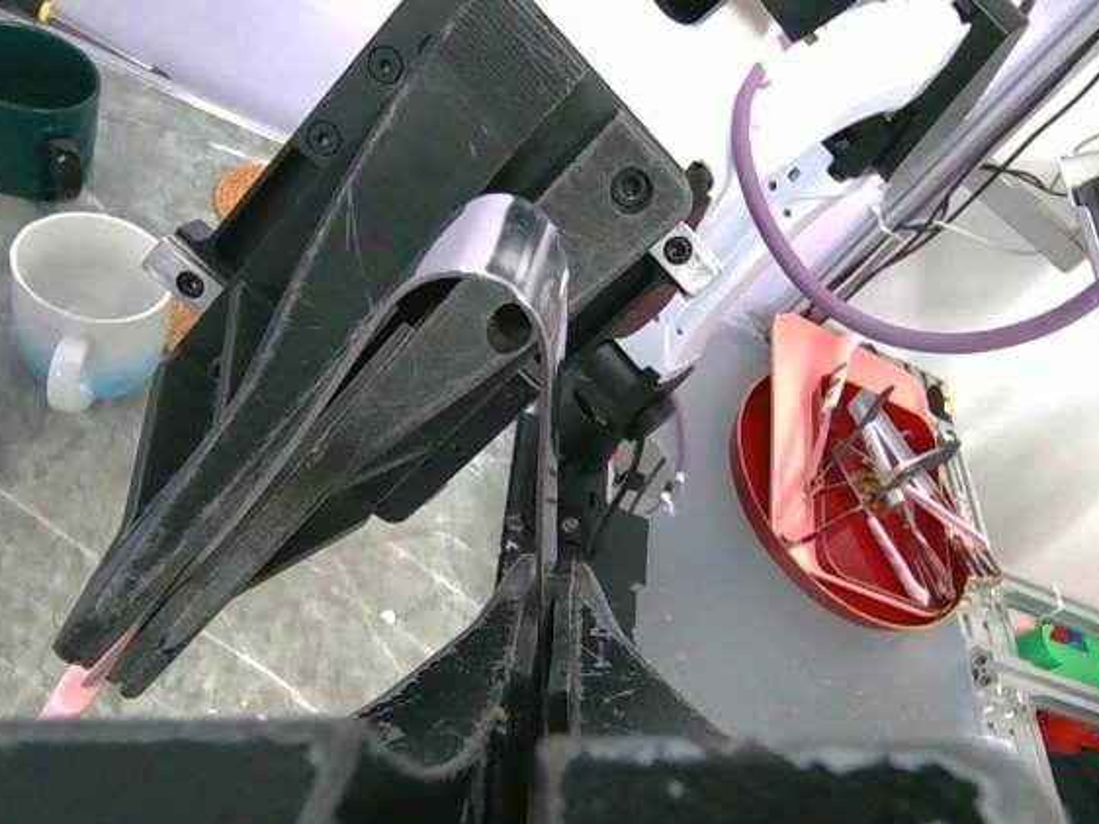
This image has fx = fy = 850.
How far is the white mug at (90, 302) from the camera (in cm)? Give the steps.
Real size ~ 11.7 cm
Endpoints: (86, 213), (95, 401)
Size in pixels = sqrt((95 - 86)**2 + (401 - 213)**2) = 188 px
Distance from the camera = focal length * real size / size in pixels = 850 * 11.7 / 188 = 52.9 cm
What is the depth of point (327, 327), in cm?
14.1
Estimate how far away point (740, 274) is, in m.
0.54
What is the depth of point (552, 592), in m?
0.12
